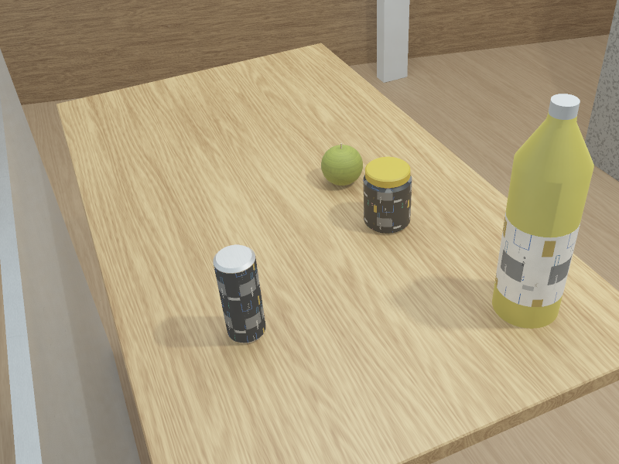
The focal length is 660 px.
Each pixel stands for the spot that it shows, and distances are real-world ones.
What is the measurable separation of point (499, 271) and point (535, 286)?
0.172ft

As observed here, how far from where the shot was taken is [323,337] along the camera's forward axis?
34.61 inches

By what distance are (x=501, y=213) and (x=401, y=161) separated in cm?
19.2

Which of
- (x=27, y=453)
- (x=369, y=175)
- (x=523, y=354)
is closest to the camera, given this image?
(x=27, y=453)

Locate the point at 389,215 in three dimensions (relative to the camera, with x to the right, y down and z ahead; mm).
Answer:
(124, -26, 1014)

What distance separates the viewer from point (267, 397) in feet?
2.650

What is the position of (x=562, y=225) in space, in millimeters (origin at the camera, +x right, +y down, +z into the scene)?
(294, -8, 762)

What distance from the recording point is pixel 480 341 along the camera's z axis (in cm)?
85.7

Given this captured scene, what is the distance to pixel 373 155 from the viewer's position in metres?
1.231

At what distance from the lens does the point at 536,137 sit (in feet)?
2.414

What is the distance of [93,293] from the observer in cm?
219.1

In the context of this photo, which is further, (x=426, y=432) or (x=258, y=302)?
(x=258, y=302)

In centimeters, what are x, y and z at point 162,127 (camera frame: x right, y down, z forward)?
(-30.7, -21.7, 136.5)

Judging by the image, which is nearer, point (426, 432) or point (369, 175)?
point (426, 432)

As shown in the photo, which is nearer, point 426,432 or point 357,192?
point 426,432

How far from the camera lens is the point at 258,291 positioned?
2.753 ft

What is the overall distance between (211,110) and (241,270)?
2.288 feet

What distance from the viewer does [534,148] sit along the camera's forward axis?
0.736 meters

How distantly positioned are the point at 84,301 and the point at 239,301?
81.7cm

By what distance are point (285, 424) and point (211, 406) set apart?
0.317 ft

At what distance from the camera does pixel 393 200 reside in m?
0.998

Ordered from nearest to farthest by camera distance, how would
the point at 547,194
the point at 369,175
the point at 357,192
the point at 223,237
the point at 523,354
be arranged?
the point at 547,194 < the point at 523,354 < the point at 369,175 < the point at 223,237 < the point at 357,192

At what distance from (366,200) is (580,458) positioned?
1.019 meters
